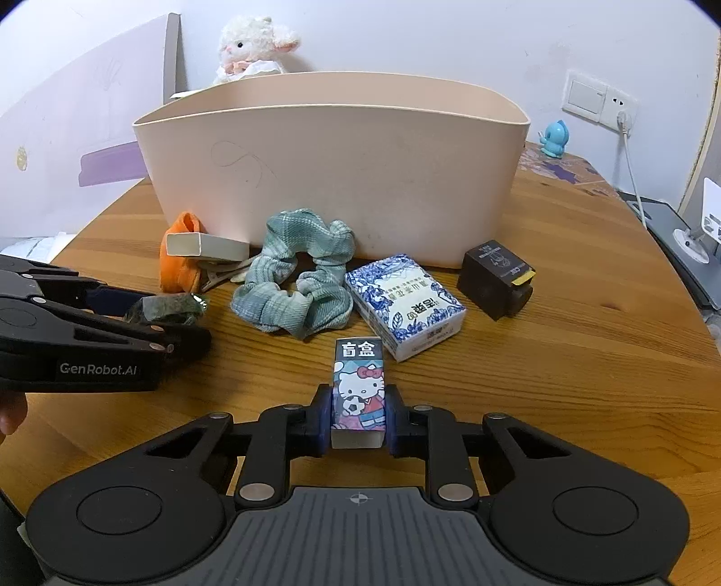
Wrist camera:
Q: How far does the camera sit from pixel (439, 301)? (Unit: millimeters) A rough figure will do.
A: 185
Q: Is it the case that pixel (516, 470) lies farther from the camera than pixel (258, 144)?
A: nope
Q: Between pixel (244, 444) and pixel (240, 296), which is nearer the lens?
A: pixel (244, 444)
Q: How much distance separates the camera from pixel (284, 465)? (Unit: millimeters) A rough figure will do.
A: 67
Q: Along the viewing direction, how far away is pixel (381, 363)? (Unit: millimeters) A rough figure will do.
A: 136
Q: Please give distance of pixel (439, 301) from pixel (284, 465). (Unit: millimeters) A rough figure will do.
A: 139
